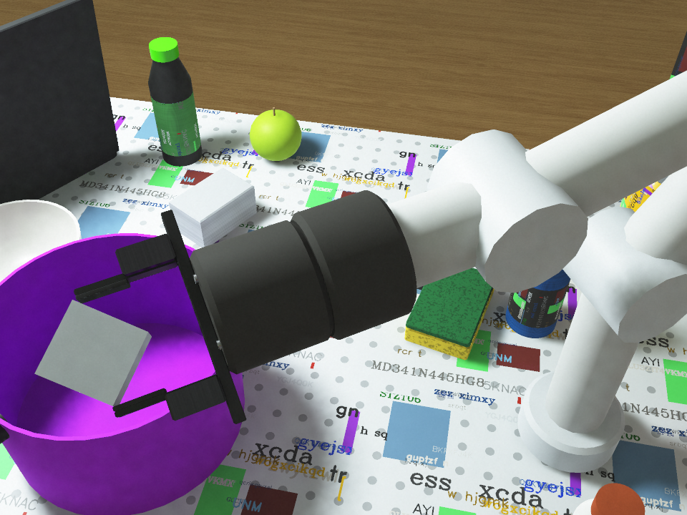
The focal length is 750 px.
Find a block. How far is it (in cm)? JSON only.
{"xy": [214, 207], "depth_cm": 77.4}
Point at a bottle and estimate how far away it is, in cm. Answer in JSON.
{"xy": [173, 104], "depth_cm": 82.7}
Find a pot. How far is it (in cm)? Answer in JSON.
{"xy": [43, 405], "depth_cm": 64.7}
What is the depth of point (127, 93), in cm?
214.8
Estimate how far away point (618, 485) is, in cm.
48.2
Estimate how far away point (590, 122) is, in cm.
40.9
